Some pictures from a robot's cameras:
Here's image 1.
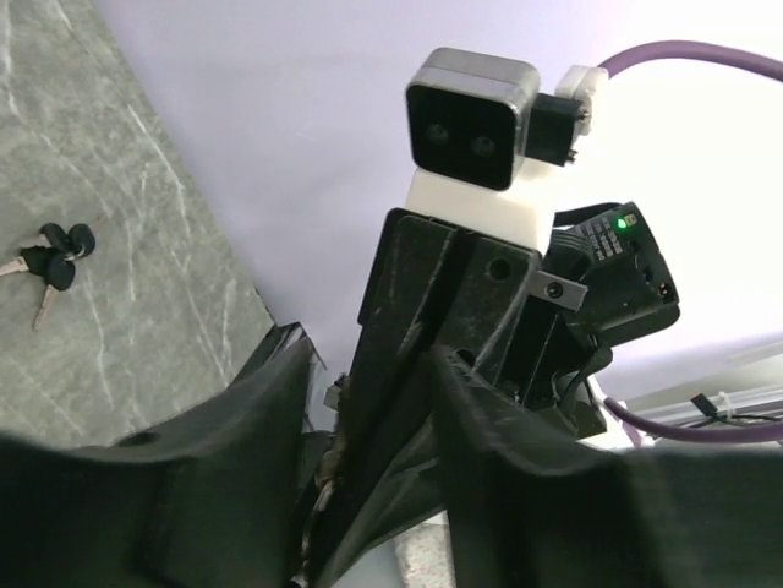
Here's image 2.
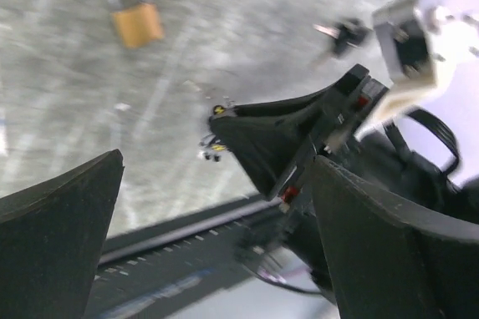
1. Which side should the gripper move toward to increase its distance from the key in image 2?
left
